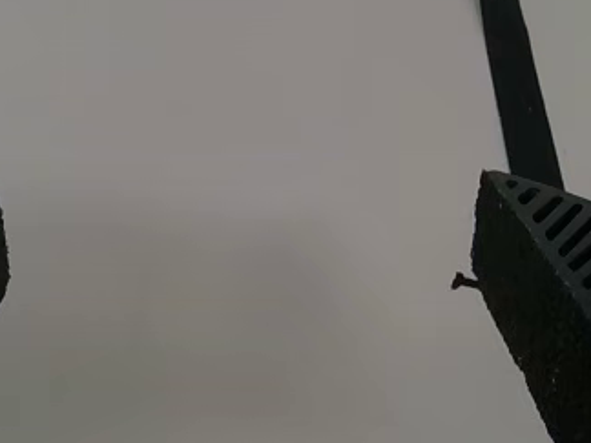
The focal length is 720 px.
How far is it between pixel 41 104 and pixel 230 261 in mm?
142

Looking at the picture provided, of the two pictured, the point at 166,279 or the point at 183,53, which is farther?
the point at 183,53

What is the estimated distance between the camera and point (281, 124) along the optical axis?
36.3 centimetres

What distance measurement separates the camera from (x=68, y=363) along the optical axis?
28.8 cm

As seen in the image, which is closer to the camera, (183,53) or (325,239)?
(325,239)

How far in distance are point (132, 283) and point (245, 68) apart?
0.141m

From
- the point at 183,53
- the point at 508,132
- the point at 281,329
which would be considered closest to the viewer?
the point at 281,329

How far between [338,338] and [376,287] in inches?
1.16

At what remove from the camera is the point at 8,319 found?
299mm

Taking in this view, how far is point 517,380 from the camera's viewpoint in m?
0.285

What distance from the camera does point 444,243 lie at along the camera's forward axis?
1.058 ft

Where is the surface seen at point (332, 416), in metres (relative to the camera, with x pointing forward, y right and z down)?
(0.276, 0.014, 0.074)

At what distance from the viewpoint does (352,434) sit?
0.894 feet

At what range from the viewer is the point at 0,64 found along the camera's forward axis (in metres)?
0.388

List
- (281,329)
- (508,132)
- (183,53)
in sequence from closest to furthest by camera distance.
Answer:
(281,329), (508,132), (183,53)

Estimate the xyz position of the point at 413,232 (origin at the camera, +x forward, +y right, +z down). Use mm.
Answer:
(326, 53, 5)

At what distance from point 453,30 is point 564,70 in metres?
0.065

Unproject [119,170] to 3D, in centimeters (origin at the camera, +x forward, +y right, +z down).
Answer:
(34.5, -8.5, -2.5)

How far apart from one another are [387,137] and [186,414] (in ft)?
0.549

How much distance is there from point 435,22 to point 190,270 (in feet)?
0.682

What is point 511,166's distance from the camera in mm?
348

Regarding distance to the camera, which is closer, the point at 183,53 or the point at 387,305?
the point at 387,305

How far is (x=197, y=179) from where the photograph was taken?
0.343 m
